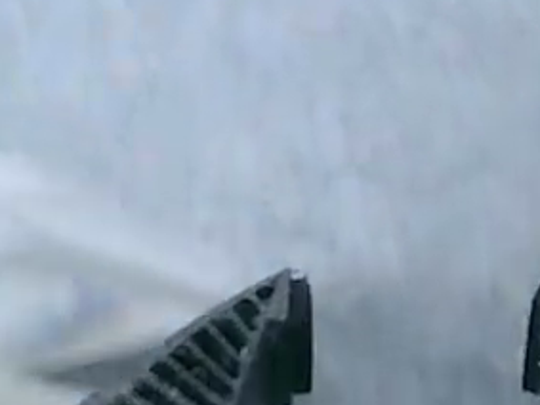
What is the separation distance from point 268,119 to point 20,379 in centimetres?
14.2

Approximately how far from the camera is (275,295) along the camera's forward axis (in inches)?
5.03

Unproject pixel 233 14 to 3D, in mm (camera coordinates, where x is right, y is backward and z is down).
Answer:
(-17, -410, -89)

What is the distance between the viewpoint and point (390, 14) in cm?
38.2

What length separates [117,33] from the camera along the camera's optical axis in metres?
0.43

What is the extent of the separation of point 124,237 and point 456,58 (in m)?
0.16

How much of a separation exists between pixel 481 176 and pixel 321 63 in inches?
3.70

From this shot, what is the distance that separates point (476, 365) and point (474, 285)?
0.03 meters

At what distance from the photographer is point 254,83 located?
0.39 metres

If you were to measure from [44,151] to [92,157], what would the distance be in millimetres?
25

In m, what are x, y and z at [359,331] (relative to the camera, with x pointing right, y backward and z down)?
(0.032, -0.314, 0.047)

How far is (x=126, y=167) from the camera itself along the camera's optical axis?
0.38 meters

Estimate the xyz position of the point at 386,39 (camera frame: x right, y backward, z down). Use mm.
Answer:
(51, -376, -72)

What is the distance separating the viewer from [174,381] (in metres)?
0.11

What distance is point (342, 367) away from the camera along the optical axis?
1.015ft

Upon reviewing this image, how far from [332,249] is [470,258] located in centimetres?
5.3

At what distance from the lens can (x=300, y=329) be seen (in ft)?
0.42

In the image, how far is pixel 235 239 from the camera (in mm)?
349
